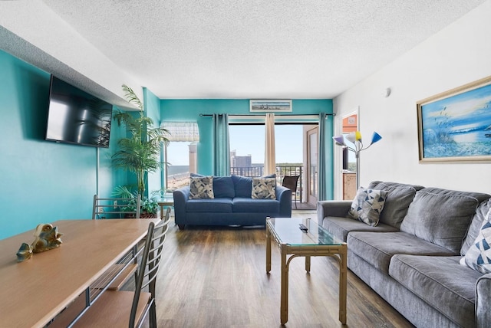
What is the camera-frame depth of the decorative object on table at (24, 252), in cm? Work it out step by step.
Edge pixels: (24, 242), (24, 261)
Physical span across the line of sight: about 8.3 cm
Apparent span = 261 - 242 = 19 px
Focal length: about 240 px
Depth = focal length * physical span / apparent span = 240 * 8.3 / 19 = 104.8 cm
